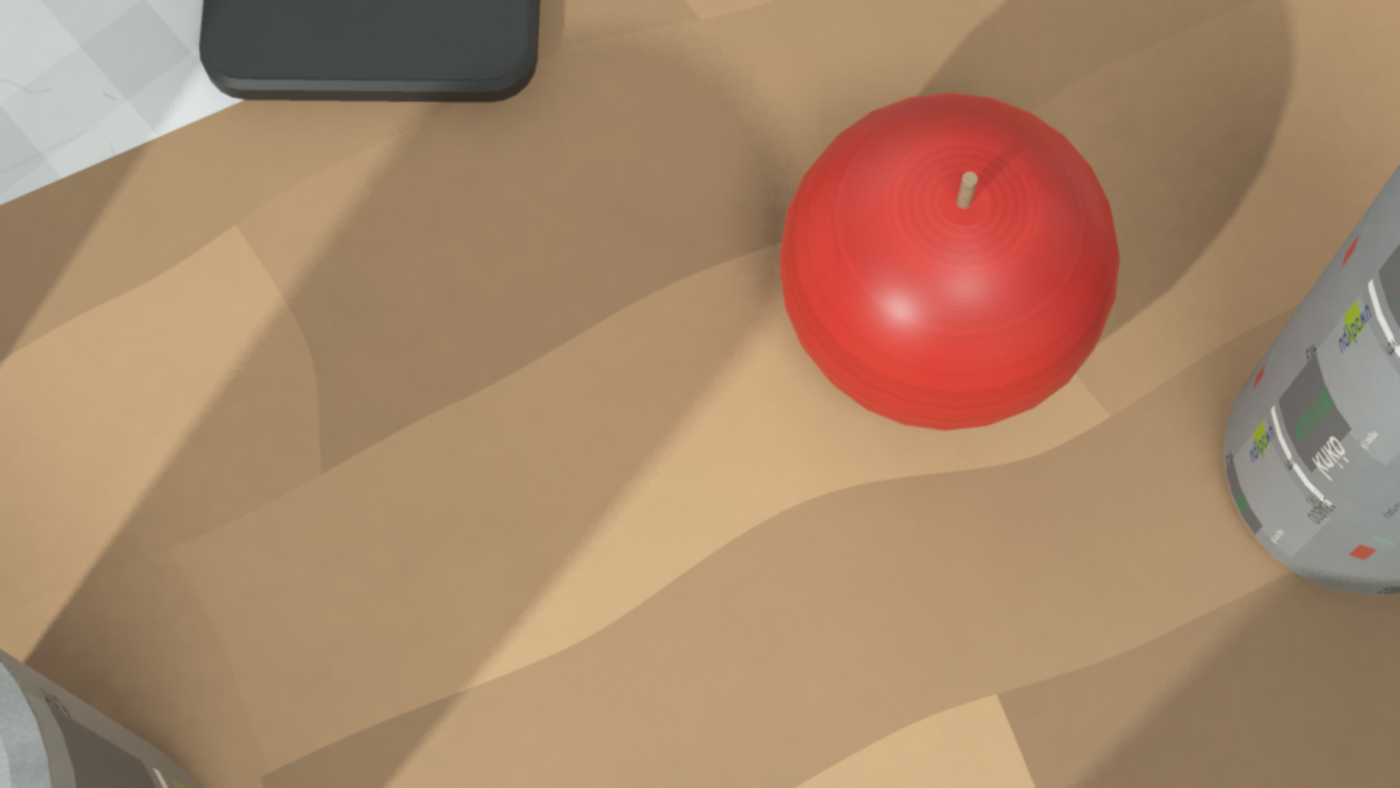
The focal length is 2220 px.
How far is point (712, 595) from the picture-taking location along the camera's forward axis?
42.3cm

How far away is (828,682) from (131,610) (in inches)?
5.26

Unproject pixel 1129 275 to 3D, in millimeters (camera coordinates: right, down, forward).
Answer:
(86, -24, 442)

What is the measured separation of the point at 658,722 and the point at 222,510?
0.309 ft

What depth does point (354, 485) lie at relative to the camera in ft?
1.412

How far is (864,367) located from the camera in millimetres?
395

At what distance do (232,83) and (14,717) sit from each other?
0.611 feet

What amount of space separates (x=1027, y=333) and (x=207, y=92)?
18.1 centimetres

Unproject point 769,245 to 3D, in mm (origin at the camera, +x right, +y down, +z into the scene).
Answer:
(14, -30, 445)

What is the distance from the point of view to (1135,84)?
45.5cm

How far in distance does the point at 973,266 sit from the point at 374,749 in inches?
5.64

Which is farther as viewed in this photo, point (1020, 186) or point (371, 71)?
point (371, 71)

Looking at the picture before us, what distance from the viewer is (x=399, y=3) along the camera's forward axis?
17.85 inches

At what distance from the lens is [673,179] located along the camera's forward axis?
0.450m

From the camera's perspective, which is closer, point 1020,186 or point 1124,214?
point 1020,186

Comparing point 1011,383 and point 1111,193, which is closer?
point 1011,383

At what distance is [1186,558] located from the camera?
42.4 cm

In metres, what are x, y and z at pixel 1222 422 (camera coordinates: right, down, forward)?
(0.102, 0.006, 0.432)

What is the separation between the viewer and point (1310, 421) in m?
0.369

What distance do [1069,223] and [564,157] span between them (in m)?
0.113

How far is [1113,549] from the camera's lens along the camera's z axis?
0.425 metres
